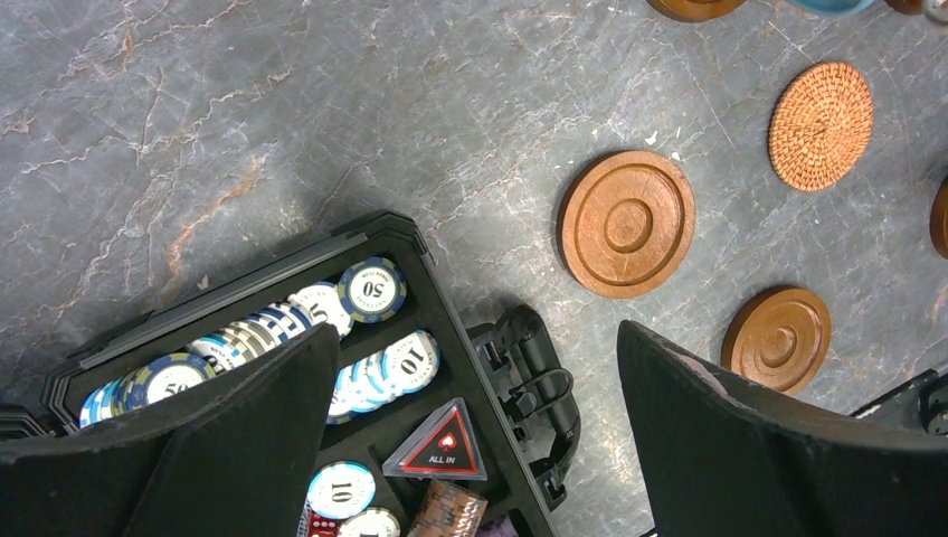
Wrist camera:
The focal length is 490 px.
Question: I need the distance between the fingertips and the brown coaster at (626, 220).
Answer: 0.238 m.

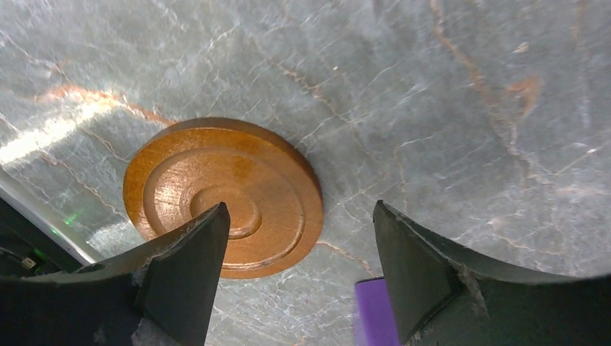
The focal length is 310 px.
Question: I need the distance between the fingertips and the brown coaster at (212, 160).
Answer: 0.051 m.

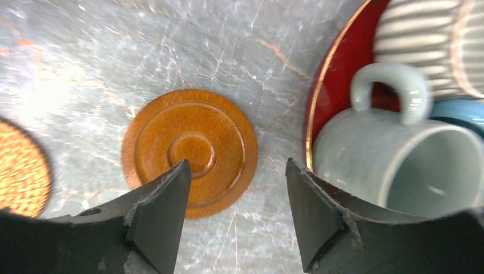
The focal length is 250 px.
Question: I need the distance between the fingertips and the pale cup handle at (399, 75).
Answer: 0.125 m.

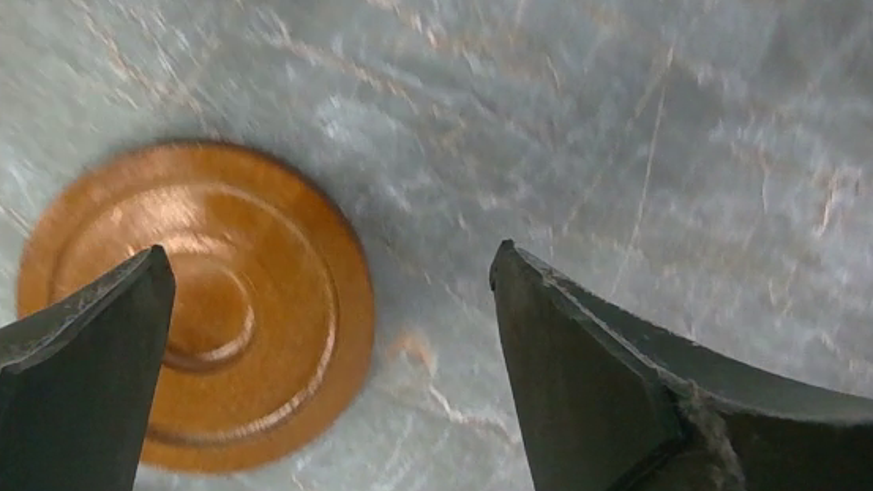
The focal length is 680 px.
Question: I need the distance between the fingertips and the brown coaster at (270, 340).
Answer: 0.072 m.

